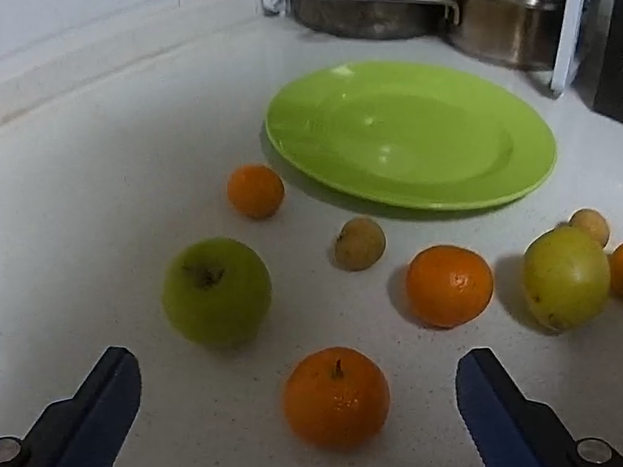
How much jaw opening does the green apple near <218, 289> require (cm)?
about 4.6 centimetres
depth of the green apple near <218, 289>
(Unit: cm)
about 19.6 centimetres
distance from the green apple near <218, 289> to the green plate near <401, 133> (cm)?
about 21.9 centimetres
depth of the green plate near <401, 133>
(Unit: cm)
about 35.7 centimetres
